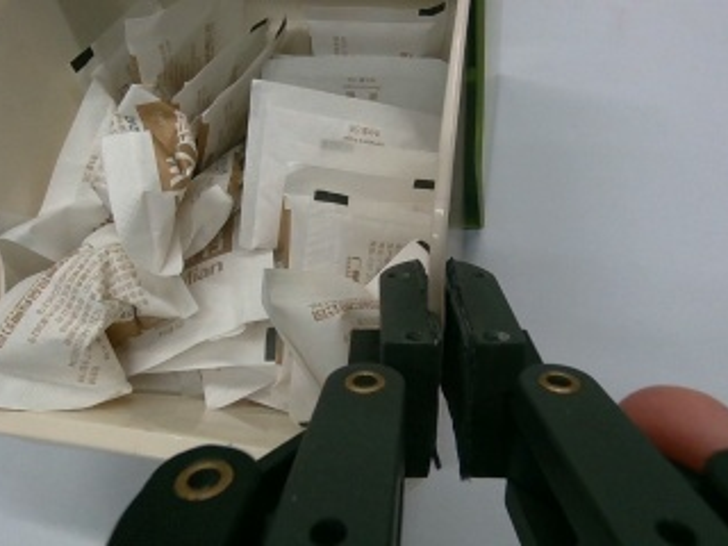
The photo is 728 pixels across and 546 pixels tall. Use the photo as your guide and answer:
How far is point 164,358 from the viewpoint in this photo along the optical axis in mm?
138

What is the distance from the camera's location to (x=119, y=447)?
0.340ft

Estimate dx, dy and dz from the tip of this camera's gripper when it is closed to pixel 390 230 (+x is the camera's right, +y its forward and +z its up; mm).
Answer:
(-8, 21, 18)

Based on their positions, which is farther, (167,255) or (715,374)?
(715,374)

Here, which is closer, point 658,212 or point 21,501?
point 21,501

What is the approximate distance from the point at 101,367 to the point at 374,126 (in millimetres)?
99

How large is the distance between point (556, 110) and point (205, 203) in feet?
0.62

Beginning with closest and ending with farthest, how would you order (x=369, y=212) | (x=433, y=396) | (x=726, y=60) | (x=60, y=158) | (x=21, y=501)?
(x=433, y=396) < (x=369, y=212) < (x=60, y=158) < (x=21, y=501) < (x=726, y=60)

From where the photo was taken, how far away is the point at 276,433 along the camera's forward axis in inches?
4.28

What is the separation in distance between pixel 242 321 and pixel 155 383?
0.03m

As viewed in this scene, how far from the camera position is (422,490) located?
0.509 feet

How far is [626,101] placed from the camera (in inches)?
9.64

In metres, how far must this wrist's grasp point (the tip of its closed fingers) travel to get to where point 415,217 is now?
0.04

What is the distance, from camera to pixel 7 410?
116 mm

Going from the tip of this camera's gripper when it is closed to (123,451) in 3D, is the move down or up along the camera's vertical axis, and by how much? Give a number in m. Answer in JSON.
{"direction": "down", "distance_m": 0.030}

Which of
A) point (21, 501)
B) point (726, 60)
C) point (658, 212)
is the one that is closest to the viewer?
point (21, 501)

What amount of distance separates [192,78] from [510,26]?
0.22 m

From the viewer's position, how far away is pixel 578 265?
19.3 centimetres

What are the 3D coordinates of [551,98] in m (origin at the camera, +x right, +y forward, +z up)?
(0.099, 0.255, 0.092)

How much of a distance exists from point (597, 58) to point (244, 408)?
0.26 meters

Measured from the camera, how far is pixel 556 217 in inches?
8.23

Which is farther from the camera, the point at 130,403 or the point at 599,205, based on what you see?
the point at 599,205

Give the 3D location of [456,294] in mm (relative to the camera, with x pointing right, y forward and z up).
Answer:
(17, 91, -4)

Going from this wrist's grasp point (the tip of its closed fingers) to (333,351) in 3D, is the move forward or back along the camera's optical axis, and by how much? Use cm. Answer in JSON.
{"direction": "back", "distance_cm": 1.7}

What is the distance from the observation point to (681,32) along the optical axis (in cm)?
27.0

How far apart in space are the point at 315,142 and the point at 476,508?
0.398 ft

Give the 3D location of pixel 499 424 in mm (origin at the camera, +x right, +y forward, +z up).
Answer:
(21, 75, -23)
